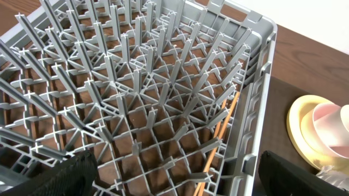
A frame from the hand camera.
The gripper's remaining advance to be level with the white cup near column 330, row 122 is 8.4 in.
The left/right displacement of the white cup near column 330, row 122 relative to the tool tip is 11.7 in right.
